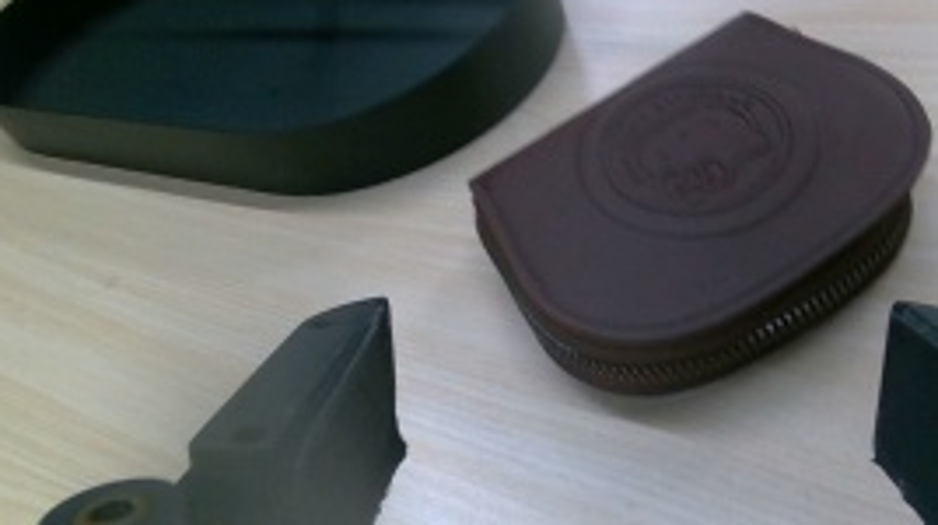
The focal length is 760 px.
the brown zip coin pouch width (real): 109 millimetres.
